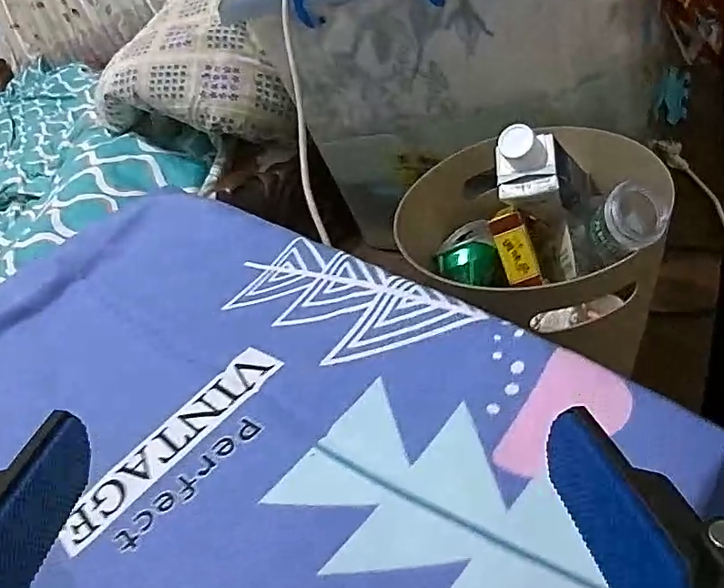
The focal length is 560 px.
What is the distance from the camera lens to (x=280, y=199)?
72.2 cm

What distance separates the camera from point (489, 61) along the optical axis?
475 mm

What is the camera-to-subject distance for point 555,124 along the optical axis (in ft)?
1.626

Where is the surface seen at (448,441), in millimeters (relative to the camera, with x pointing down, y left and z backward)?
(68, -40, -251)

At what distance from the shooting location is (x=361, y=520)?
0.234 meters

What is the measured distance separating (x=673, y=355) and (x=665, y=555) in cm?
51.1

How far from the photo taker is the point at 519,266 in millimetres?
391

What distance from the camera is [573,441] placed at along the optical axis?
0.345ft

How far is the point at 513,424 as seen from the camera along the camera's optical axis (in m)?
0.245

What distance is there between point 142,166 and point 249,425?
1.982 ft

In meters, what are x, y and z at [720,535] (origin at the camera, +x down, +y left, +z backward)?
(0.038, -0.056, -0.068)

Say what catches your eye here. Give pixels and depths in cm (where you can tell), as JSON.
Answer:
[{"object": "beige trash bin", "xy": [610, 309], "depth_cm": 34.9}, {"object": "purple printed cloth", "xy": [228, 501], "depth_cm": 26.3}, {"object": "red-yellow box", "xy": [519, 249], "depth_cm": 38.9}, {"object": "white cable", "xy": [303, 149]}, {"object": "clear plastic bottle", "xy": [624, 222]}, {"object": "white carton", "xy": [524, 167], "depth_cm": 37.4}]

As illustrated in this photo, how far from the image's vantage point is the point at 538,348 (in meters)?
0.269

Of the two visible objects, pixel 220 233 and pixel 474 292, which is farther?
pixel 220 233

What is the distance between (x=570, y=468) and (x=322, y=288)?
281 millimetres

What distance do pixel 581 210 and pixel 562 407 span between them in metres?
0.186

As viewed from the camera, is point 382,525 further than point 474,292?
No

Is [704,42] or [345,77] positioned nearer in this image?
[345,77]
